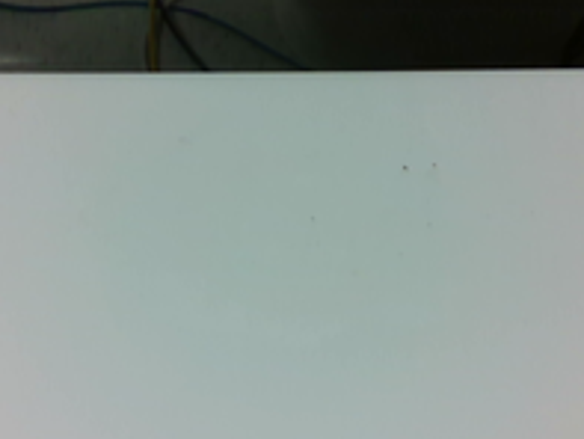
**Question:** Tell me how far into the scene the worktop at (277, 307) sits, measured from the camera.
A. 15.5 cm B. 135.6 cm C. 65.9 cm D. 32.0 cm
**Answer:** D

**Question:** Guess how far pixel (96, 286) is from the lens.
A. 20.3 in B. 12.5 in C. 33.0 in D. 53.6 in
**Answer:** B

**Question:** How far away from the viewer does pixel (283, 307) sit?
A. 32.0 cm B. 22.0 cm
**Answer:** A

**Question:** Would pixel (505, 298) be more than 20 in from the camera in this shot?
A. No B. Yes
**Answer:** A

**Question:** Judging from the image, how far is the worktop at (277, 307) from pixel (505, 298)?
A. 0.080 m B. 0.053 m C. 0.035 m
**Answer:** A

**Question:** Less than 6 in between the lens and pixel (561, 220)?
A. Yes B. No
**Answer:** B

